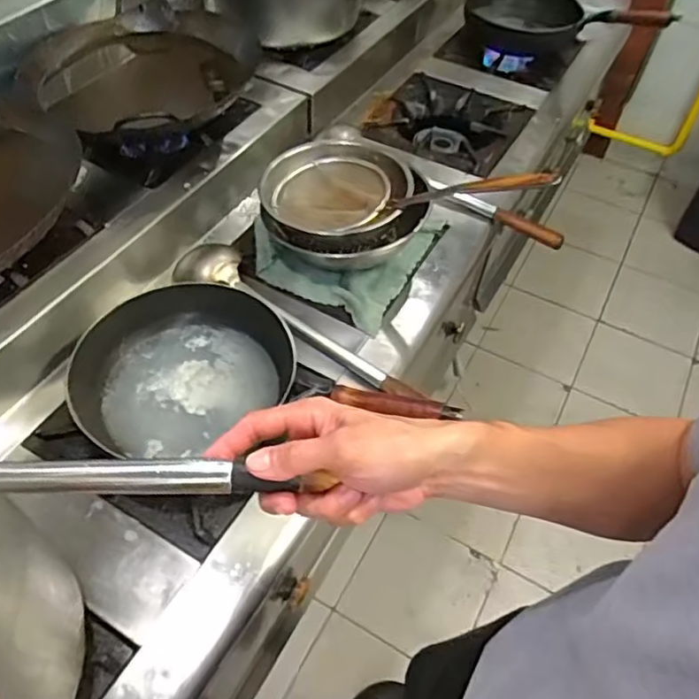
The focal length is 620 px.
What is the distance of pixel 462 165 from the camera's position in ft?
4.068

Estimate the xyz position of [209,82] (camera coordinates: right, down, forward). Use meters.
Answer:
(-0.317, -0.603, 1.365)

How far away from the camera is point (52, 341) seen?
0.919 metres

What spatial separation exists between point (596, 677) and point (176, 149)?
96.2cm

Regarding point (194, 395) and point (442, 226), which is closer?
point (194, 395)

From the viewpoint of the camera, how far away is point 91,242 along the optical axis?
2.939 ft

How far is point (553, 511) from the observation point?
0.453 meters

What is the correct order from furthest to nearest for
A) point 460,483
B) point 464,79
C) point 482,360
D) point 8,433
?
point 482,360, point 464,79, point 8,433, point 460,483

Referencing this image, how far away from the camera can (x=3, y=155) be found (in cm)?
89.8

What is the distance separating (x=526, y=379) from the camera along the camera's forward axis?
1878 mm

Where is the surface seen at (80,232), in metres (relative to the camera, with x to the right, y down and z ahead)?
(-0.400, -0.175, 0.905)

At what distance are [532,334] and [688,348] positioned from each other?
52.6 cm

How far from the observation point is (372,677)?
55.66 inches

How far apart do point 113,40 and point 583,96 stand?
111.4 cm

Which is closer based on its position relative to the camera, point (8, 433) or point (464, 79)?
point (8, 433)

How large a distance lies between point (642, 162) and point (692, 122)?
0.246 meters

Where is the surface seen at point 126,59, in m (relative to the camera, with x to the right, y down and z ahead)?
(-0.447, -0.580, 1.204)

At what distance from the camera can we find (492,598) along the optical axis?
151.6 centimetres

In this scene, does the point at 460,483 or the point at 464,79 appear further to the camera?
the point at 464,79

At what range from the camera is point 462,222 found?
113.4 centimetres

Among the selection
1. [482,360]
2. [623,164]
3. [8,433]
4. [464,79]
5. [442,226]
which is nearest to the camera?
[8,433]

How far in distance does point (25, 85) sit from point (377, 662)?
4.505 ft

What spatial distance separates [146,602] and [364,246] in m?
0.564
